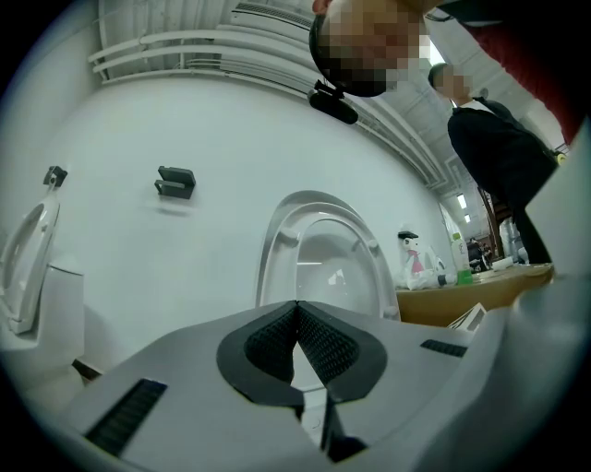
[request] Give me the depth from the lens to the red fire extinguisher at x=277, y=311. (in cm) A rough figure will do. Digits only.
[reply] not in frame
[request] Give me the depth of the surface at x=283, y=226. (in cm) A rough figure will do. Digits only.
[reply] 32
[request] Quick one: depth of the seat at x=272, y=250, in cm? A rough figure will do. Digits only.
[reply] 30
